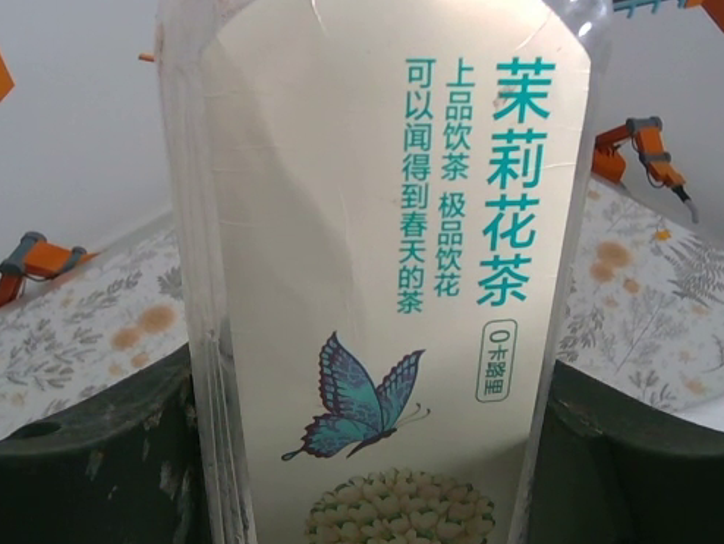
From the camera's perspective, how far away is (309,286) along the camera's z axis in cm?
7.2

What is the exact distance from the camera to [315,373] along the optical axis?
3.04 inches

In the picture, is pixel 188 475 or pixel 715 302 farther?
pixel 715 302

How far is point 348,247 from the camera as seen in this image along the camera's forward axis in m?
0.07

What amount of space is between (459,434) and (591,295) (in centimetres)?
69.0

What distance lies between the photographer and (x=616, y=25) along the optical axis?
31.37 inches

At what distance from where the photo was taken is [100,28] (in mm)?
617

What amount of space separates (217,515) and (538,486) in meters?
0.05

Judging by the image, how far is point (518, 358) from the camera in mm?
80

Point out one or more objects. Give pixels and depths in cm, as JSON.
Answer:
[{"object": "cream label", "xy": [383, 337], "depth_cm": 7.5}, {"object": "labelled bottle", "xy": [383, 264], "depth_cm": 7.1}]

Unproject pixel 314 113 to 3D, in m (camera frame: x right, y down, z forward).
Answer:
(-0.005, -0.018, 0.063)

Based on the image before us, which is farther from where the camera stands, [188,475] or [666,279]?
[666,279]

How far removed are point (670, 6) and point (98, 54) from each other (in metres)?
0.72

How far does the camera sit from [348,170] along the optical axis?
2.59 inches

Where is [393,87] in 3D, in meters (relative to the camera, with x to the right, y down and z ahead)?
(0.003, -0.020, 0.062)

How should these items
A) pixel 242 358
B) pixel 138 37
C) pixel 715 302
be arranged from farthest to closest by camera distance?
pixel 715 302, pixel 138 37, pixel 242 358

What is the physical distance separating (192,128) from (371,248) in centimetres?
2.6

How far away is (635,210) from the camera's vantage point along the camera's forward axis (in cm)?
82.4
